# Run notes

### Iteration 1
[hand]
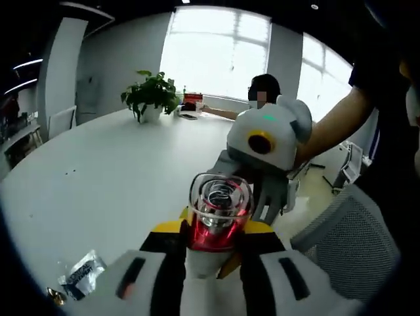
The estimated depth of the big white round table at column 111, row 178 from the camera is twenty-nine centimetres.
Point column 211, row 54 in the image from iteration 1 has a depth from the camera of one hundred eighty-three centimetres.

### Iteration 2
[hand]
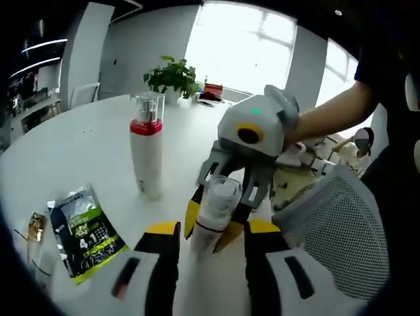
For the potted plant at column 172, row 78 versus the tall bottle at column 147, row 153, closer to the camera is the tall bottle.
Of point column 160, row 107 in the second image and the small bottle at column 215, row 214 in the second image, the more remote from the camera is point column 160, row 107 in the second image.
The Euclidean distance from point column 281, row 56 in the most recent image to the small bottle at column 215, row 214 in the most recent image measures two hundred sixty-one centimetres.
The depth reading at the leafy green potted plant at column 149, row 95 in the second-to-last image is sixty-eight centimetres.
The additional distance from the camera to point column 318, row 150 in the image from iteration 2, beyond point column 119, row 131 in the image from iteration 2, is one hundred fifty-five centimetres.
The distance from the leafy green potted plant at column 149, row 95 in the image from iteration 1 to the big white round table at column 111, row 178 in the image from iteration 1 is fifty-seven centimetres.
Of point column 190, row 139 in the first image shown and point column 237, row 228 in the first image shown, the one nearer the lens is point column 237, row 228 in the first image shown.
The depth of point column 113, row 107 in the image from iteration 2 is sixty centimetres.
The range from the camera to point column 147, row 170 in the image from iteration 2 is eighteen centimetres.
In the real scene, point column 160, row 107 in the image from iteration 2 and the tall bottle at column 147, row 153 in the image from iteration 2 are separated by six centimetres, point to point.
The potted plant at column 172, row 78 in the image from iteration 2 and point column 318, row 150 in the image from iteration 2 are two hundred forty-eight centimetres apart.
